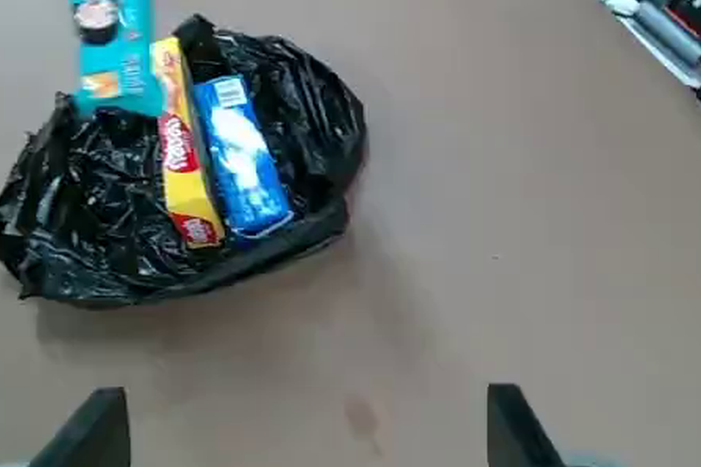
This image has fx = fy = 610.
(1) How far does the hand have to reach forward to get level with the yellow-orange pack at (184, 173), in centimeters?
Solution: The yellow-orange pack at (184, 173) is 40.7 cm ahead.
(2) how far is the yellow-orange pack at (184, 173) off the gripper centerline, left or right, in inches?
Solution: Estimate: 5.6 in to the left.
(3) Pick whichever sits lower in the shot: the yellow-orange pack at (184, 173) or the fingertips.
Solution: The fingertips are lower in the shot.
